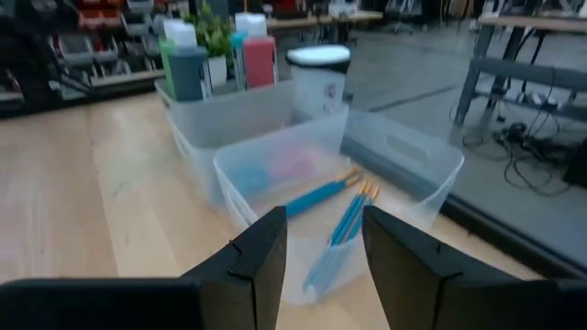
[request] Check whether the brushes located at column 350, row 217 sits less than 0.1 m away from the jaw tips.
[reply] no
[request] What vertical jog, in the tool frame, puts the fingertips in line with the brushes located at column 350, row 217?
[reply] down by 0.103 m
